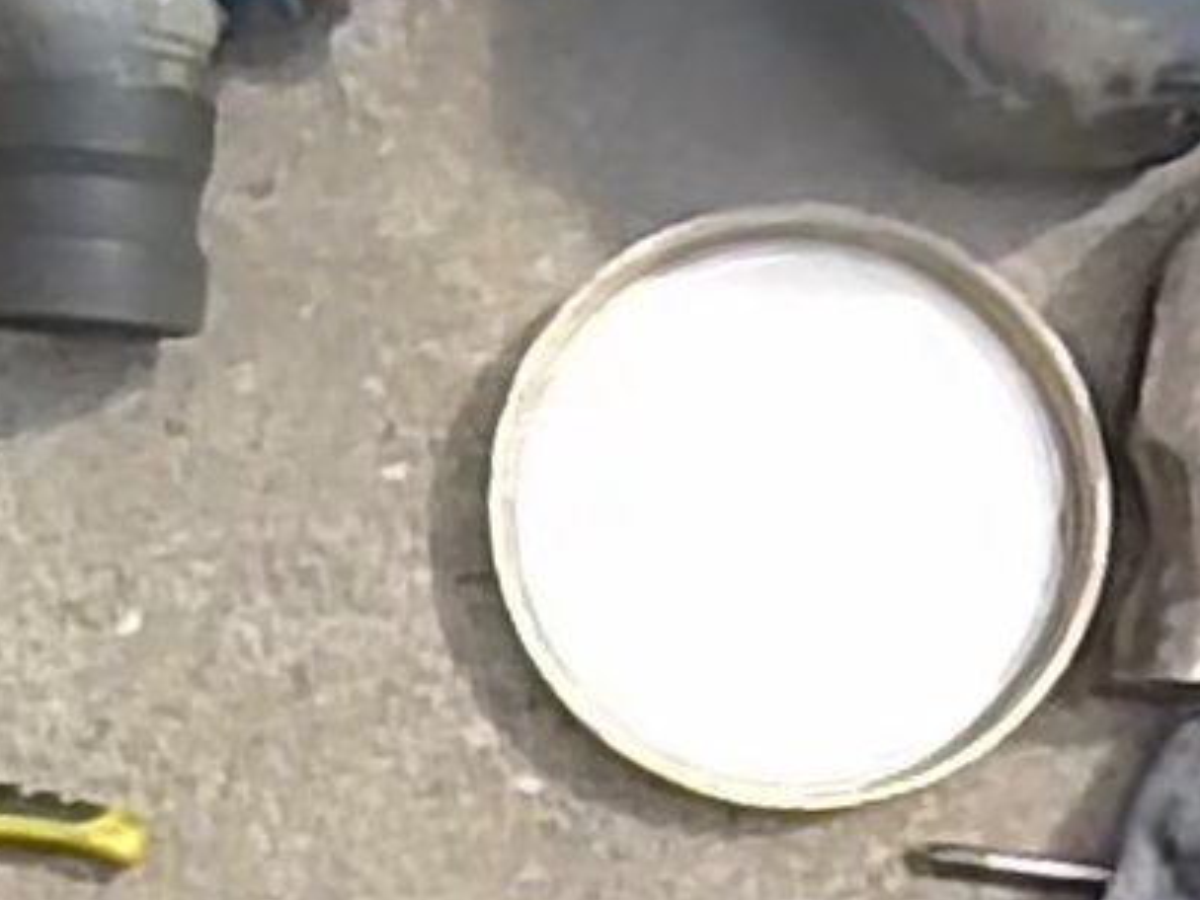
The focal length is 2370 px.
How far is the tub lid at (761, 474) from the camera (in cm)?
49.8
